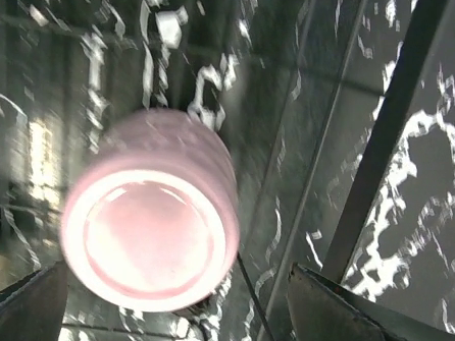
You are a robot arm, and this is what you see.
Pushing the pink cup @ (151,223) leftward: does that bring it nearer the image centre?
no
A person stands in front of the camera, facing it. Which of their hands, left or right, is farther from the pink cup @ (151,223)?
left
